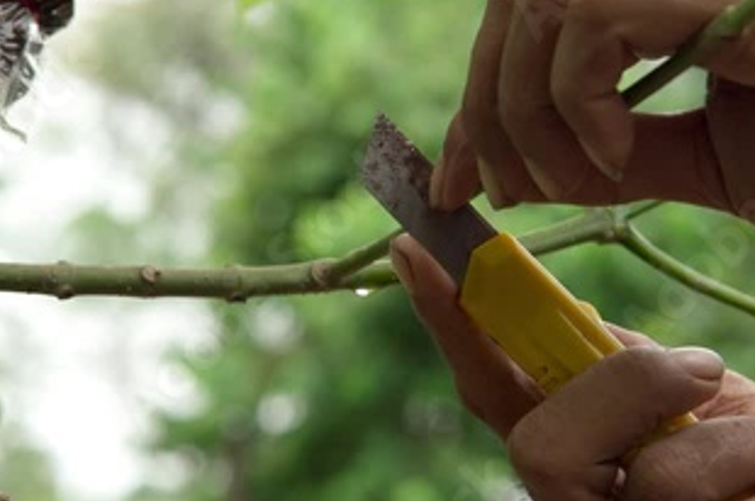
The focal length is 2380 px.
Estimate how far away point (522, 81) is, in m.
0.730
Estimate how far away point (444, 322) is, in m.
0.782
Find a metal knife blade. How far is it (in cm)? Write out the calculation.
Location: (412, 200)
Edge pixels: (373, 122), (468, 263)
Span in the image = √((468 − 373)² + (263 − 122)²) = 170 px
Physical span ≈ 5.5 cm
Depth = focal length × physical span ÷ span in the image = 2380 × 5.5 ÷ 170 = 77.0 cm
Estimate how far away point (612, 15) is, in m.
0.699
